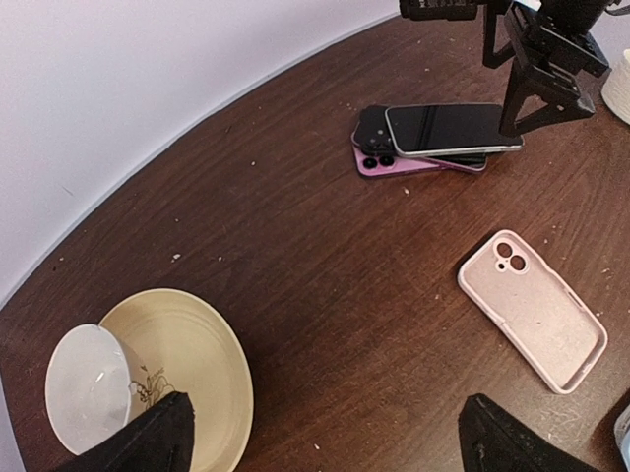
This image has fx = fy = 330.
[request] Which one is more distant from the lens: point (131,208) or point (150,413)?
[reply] point (131,208)
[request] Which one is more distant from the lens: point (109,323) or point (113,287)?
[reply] point (113,287)
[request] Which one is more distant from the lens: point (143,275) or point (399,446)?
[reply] point (143,275)
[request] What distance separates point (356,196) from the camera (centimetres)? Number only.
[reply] 33.1
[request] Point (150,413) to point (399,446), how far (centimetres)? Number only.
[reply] 21.4
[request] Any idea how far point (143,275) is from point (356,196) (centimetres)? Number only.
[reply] 24.9
